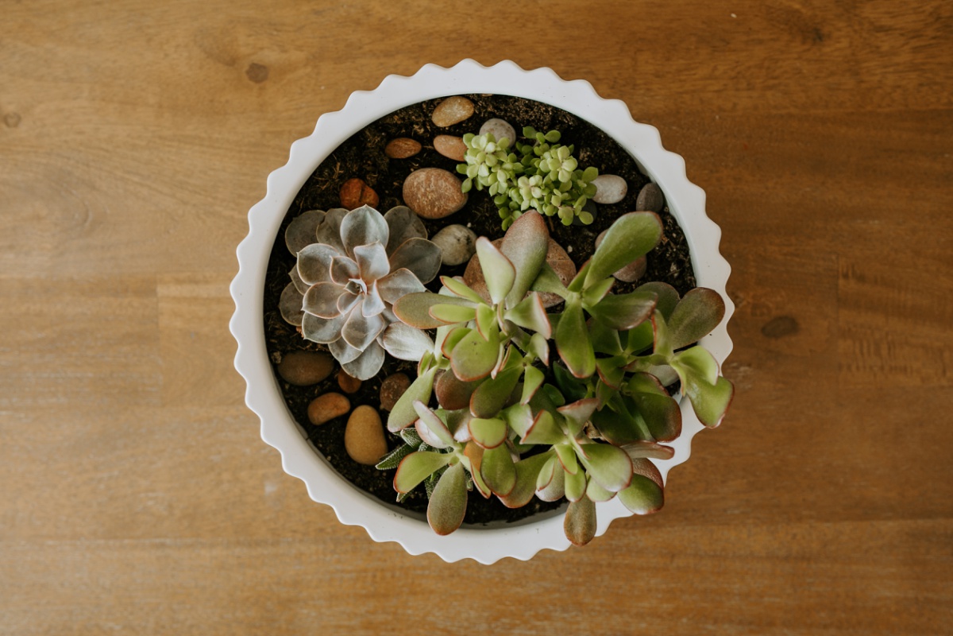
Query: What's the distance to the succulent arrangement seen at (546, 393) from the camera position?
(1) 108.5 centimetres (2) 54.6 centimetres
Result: (2) 54.6 centimetres
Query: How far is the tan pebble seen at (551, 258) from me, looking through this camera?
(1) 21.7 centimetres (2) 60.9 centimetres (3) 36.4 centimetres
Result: (2) 60.9 centimetres
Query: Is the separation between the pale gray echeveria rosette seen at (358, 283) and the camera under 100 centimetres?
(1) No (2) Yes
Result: (2) Yes
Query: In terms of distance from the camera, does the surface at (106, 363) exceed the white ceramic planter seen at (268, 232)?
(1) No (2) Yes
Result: (2) Yes
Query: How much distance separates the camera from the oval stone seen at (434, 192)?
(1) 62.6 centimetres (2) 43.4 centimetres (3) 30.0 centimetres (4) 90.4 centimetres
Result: (1) 62.6 centimetres
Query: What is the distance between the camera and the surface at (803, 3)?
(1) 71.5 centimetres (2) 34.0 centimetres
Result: (1) 71.5 centimetres
